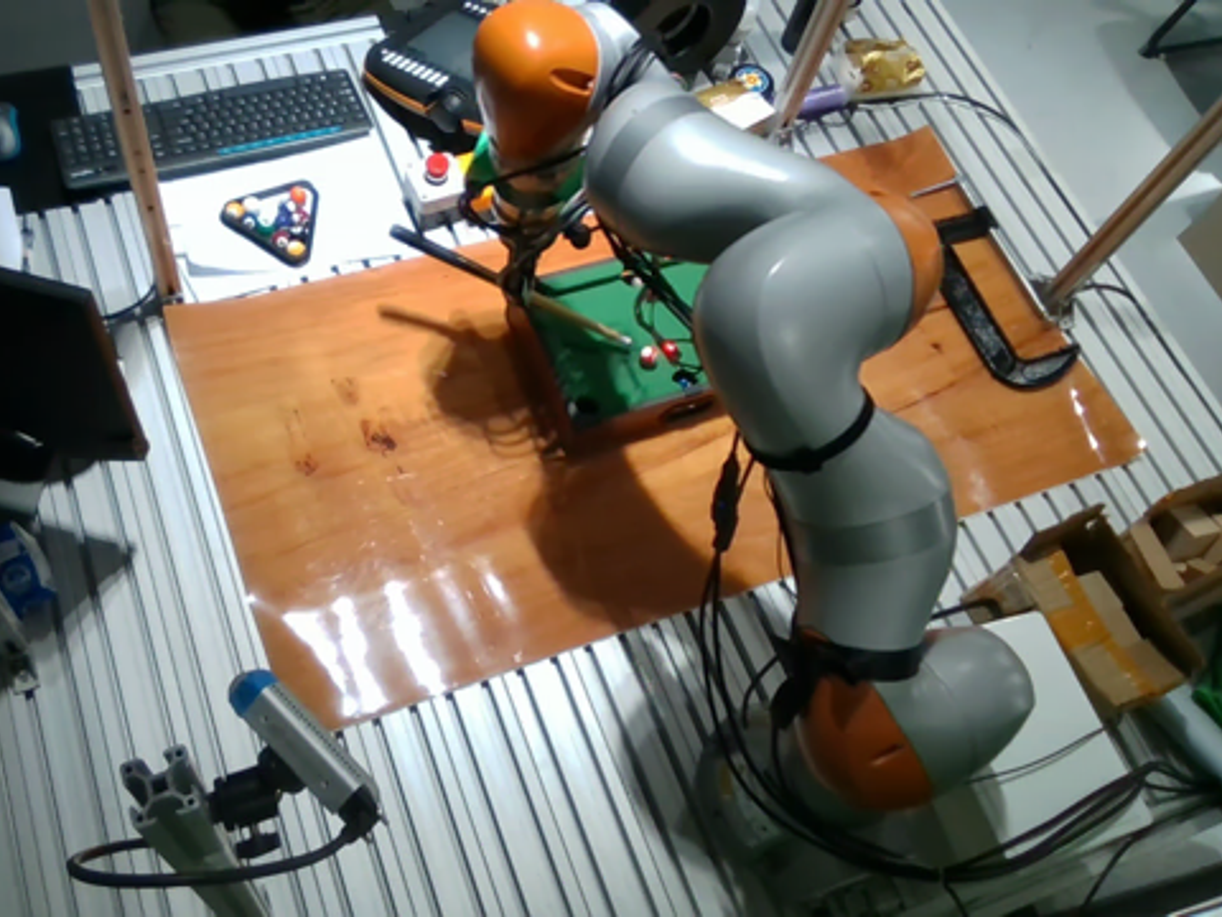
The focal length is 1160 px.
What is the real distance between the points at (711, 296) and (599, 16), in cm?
40.0
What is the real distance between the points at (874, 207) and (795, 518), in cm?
25.9
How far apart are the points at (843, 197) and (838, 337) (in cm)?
13.1
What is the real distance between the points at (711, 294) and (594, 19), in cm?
39.4
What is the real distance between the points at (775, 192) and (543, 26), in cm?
28.9
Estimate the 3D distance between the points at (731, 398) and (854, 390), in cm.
9.3
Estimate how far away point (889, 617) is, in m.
0.934
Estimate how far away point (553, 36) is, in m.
1.084
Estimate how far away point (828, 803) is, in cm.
97.6
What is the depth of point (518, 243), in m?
1.341
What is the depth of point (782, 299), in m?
0.860
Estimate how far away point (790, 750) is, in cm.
99.8
